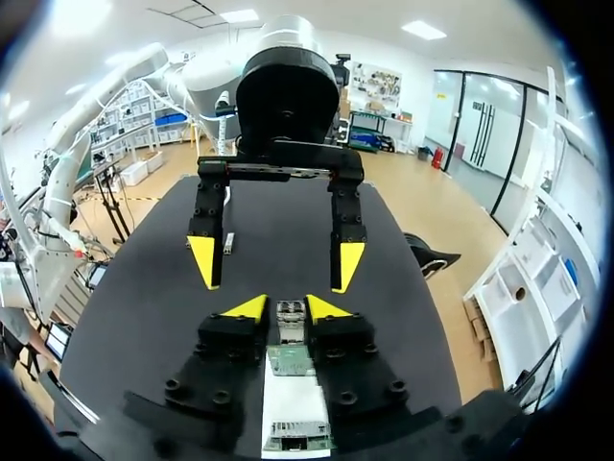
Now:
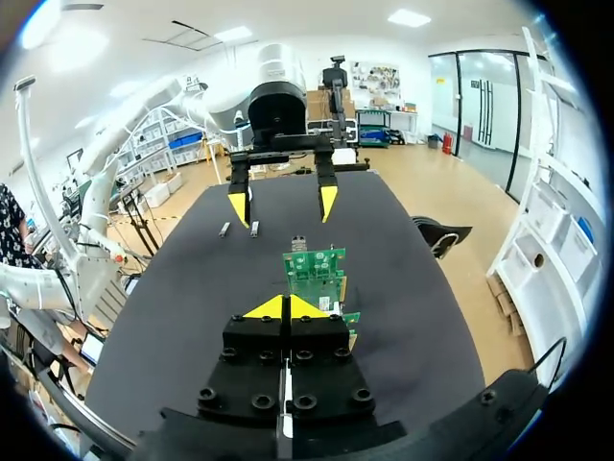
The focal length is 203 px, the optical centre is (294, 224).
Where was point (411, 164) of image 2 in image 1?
[398, 174]
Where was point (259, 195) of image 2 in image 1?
[239, 196]
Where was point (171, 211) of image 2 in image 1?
[146, 192]
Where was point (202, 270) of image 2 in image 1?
[164, 290]
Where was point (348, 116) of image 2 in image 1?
[342, 116]
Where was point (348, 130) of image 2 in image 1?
[340, 130]
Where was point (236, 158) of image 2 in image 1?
[209, 169]
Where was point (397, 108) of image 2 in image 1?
[393, 115]
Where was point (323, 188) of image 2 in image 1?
[347, 239]
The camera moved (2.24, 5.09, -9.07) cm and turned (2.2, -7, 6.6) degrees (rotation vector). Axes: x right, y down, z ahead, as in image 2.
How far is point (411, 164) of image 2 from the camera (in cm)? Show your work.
In image 1: (398, 174)
Lens distortion: too large to triangulate
Depth by eye: about 256.1 cm
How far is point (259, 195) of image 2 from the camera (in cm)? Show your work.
In image 1: (239, 196)
Lens distortion: small
Corrected for the turn = (239, 196) rotated by (-2.2, 7, -6.6) degrees = (263, 209)
Parallax in y = 209 - 195 = 14 px
Pixels from centre = 209 - 224 = -15 px
Depth = (focal length * move down - pixels from centre * move ahead) / parallax = (203 * 5.09 - (-15) * (-9.07)) / 14 = (1033.27 - 136.05) / 14 = 897.22 / 14 = 64.1 cm
